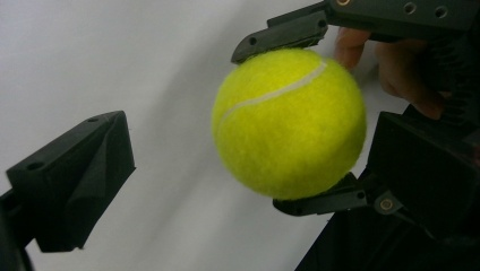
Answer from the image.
For a 13 centimetres opening, is the tennis ball at pixel (289, 127) narrow enough? Return JSON. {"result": true}
From where this photo was taken, how far away is the tennis ball at pixel (289, 127)? Report lengths in cm. Return JSON. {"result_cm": 8.5}
